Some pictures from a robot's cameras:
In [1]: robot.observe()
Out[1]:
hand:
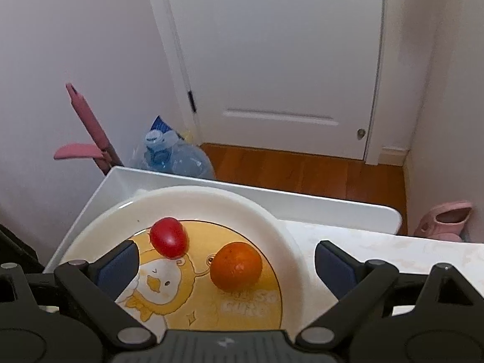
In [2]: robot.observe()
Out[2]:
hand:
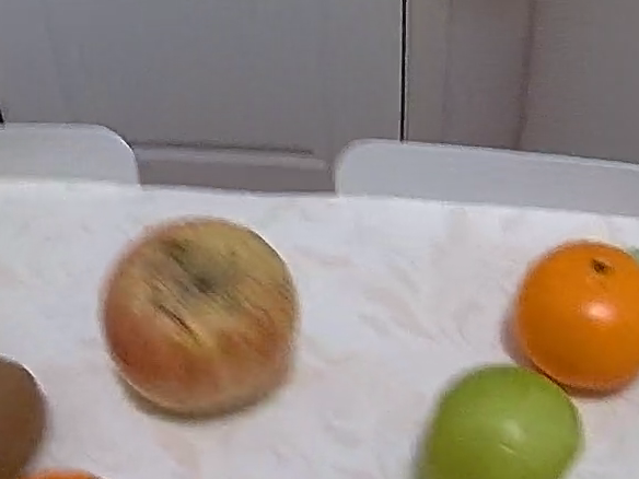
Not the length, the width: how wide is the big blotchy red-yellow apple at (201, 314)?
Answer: 0.069 m
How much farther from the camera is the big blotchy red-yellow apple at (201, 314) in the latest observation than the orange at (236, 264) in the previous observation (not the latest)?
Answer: 0.063 m
